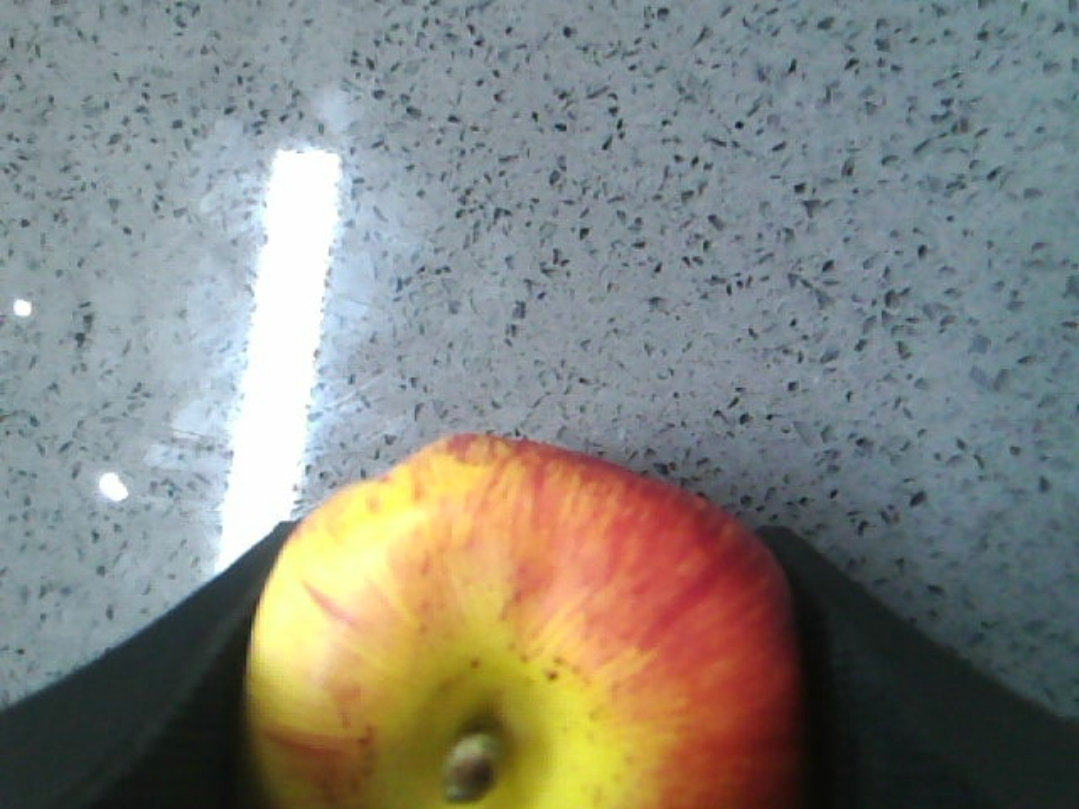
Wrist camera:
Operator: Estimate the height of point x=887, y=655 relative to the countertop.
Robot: Its height is 65 mm.
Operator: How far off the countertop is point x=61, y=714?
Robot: It's 83 mm up.
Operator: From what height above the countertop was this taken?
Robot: The camera is at 152 mm.
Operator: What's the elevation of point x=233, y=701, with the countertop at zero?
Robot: It's 69 mm up.
